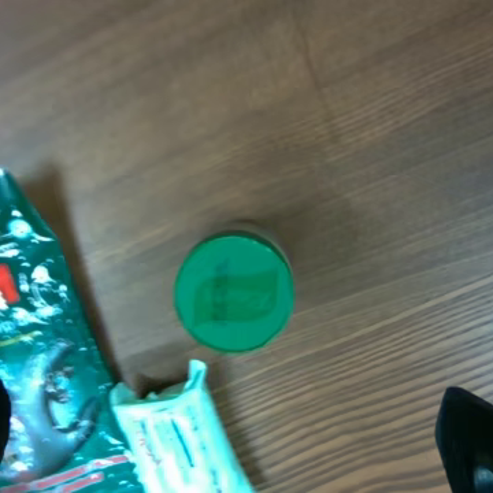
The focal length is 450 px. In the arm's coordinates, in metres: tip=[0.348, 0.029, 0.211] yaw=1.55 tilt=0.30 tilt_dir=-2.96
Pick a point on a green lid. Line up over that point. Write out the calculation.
Green lid: at (234, 285)
Spot straight below the gripper: (241, 274)
Error right in the image ~ -0.004 m
Error up in the image ~ -0.006 m
Image right, in the arm's axes = (cos(yaw), sin(yaw)) = (cos(1.55), sin(1.55)) = (0.021, 1.000)
Image up, in the arm's axes = (-sin(yaw), cos(yaw)) = (-1.000, 0.021)
Move = error right * image right + error up * image up = -0.004 * (0.021, 1.000) + (-0.006) * (-1.000, 0.021) = (0.006, -0.004) m
New position = tip + move = (0.348, 0.029) + (0.006, -0.004) = (0.354, 0.025) m
Length of the move = sqrt(0.006**2 + (-0.004)**2) = 0.007 m
Lined up already (within 0.02 m)? 0.007 < 0.02, so yes
